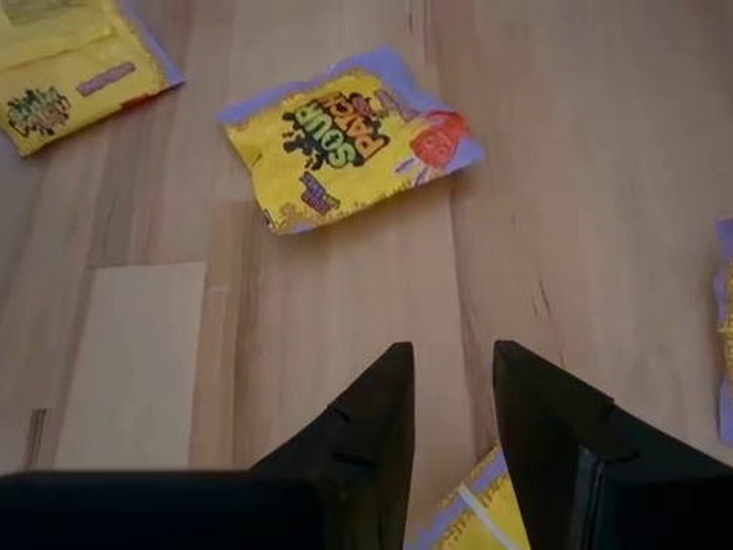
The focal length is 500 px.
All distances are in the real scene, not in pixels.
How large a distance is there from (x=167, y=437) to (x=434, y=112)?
15.0 cm

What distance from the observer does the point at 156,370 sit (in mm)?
175

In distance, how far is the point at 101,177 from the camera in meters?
0.206

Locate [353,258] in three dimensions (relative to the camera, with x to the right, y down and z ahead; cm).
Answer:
(-0.4, -0.6, 18.5)

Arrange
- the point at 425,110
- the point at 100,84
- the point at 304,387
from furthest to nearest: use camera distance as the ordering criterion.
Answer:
the point at 100,84, the point at 425,110, the point at 304,387

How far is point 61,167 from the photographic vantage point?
209 mm

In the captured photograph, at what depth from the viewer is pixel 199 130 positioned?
0.212 metres

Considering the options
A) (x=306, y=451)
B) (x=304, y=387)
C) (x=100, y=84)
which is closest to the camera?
(x=306, y=451)

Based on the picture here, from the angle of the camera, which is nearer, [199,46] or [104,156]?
[104,156]

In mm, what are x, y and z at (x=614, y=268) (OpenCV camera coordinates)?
(92, -3, 177)

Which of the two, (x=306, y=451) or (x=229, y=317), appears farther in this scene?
(x=229, y=317)

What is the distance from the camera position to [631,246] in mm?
180

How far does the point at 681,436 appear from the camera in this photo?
0.154 metres

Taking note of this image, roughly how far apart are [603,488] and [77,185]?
21.6 cm

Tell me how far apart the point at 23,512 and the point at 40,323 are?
6.80 inches

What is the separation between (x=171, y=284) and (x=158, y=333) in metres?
0.019

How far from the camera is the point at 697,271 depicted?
175mm

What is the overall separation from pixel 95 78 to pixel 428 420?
0.195 meters

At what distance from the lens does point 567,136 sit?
0.200 m

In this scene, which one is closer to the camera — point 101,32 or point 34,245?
point 34,245

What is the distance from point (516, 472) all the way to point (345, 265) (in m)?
0.111

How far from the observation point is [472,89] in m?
0.212

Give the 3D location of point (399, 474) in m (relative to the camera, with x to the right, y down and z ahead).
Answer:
(0.005, 0.031, 0.076)
